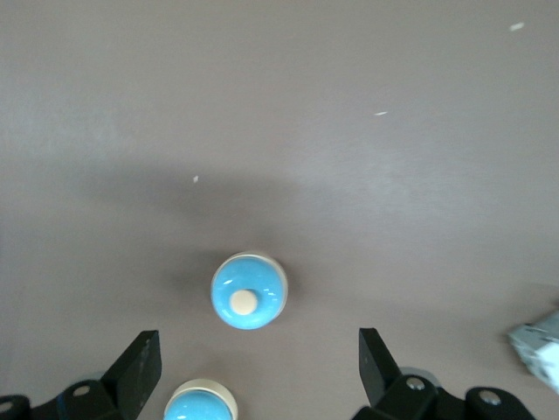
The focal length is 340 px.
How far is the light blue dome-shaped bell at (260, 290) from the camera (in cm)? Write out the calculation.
Real span ~ 6.1 cm
Opposite edges: (211, 290), (287, 290)
Span in the image = 287 - 211 = 76 px
Depth = focal length * real span / span in the image = 340 * 6.1 / 76 = 27.3 cm
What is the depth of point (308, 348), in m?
0.299
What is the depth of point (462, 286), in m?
0.288
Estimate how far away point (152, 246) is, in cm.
29.9
